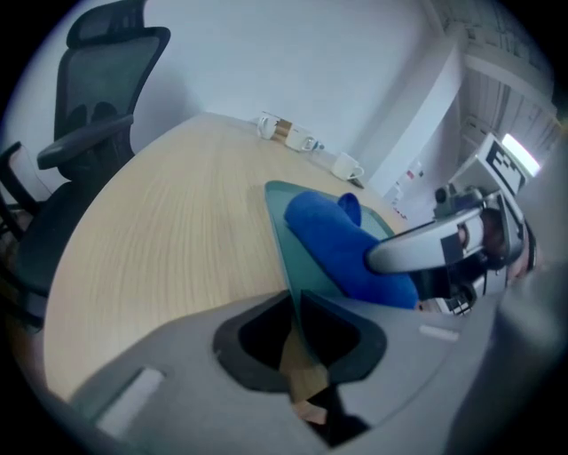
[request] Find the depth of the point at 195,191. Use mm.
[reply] Maybe 145 millimeters.
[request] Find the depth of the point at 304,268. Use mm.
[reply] Maybe 140 millimeters.
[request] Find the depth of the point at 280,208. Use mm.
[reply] Maybe 192 millimeters.
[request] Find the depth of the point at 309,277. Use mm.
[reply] Maybe 136 millimeters.
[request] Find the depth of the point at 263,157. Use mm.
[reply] Maybe 310 millimeters.
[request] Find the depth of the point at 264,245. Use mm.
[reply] Maybe 136 millimeters.
